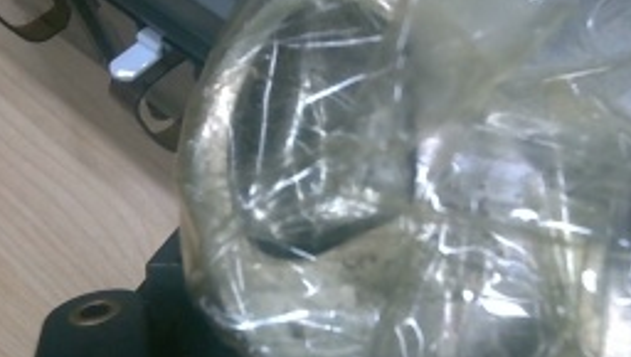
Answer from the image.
Is pixel (122, 350) less than 0.035 m out from the lens? Answer: no
Pick the nearer of pixel (119, 131) and pixel (70, 316). Tell me briefly. Answer: pixel (70, 316)
Give the depth of pixel (508, 254) relative to the camera. Tell me briefly. Answer: I'd estimate 0.066 m.
From the camera, how far is pixel (92, 222)? Tell me briefly. Answer: 0.289 m from the camera.
Say the depth of pixel (104, 259). Tell me briefly. Answer: Its depth is about 0.279 m.
Work out how far pixel (92, 222) is from pixel (122, 350). Tell me briefly. Answer: 0.239 m
Tell me the distance between pixel (97, 188) and pixel (104, 259). Tell me briefly. Answer: roughly 0.041 m
